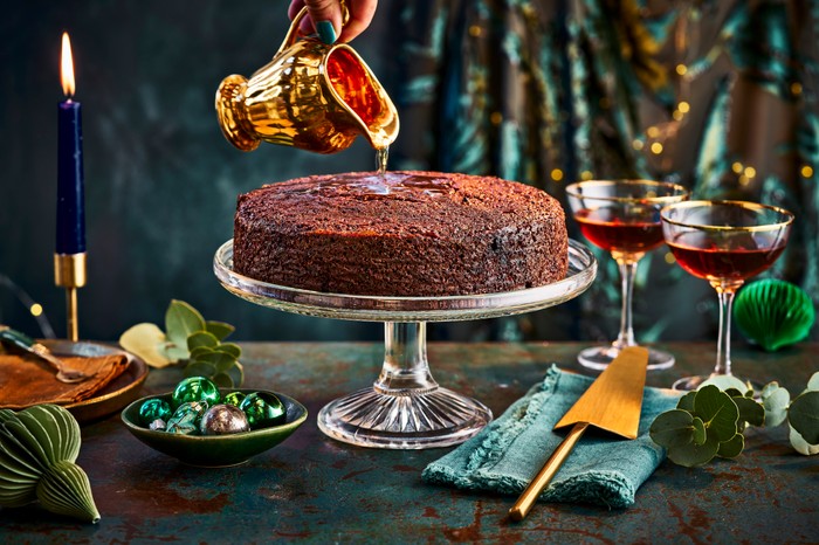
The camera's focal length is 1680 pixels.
Q1. Need depth of the coupe glass located at (625,241) from the camera.
A1. 5 feet.

Q2. I want to know how far the cake stand located at (406,352) is from the navy blue candle located at (70,165).
A2. 1 foot.

Q3. What's the distance to the cake stand from the camera position?
A3. 4 feet.

Q4. Tell me how far it is between the coupe glass located at (625,241) and the folded cloth napkin located at (537,442).
A4. 1 foot.

Q5. I'd like the distance from the camera to the green ceramic bowl.
A5. 4 feet.

Q6. The point at (358,262) from the point at (46,368), distance?
A6. 1 foot.

Q7. How far off is the navy blue candle from whoever took this picture?
A7. 4 feet.

Q8. distance from camera to the folded cloth napkin located at (537,442)?
A8. 4 feet.

